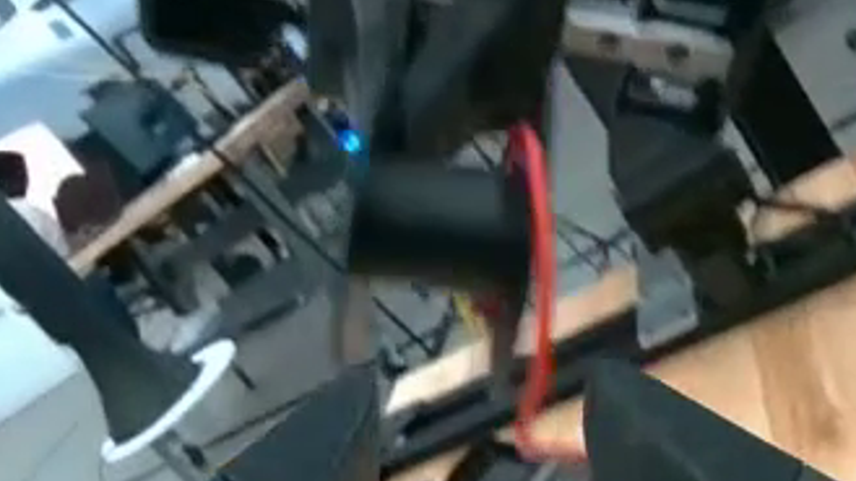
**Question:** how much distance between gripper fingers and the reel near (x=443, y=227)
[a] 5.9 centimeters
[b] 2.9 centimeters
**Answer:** a

